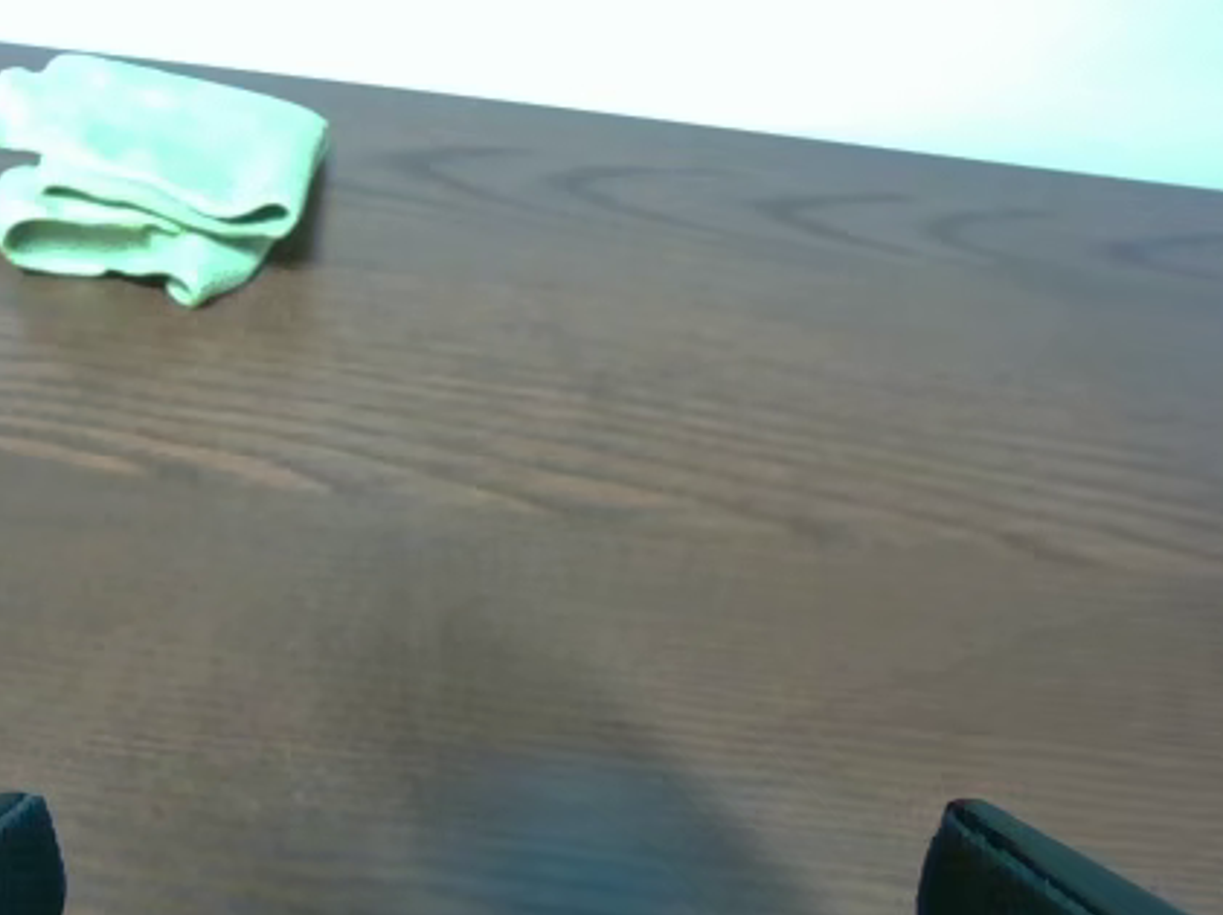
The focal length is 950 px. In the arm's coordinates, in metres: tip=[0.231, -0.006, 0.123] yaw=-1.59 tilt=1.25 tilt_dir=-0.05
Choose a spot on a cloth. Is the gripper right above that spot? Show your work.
Cloth: at (164, 190)
Going straight down, the gripper lands: below the image
Error right in the image ~ -0.120 m
Error up in the image ~ 0.311 m
Image right, in the arm's axes = (cos(yaw), sin(yaw)) = (cos(-1.59), sin(-1.59)) = (-0.019, -1.000)
Image up, in the arm's axes = (-sin(yaw), cos(yaw)) = (1.000, -0.019)
Move = error right * image right + error up * image up = -0.120 * (-0.019, -1.000) + 0.311 * (1.000, -0.019) = (0.313, 0.114) m
Goal = tip + move = (0.231, -0.006) + (0.313, 0.114) = (0.544, 0.108) m
Distance to move = sqrt(0.313**2 + 0.114**2) = 0.333 m
Lined up (within 0.02 m)? 0.333 >= 0.02, so no
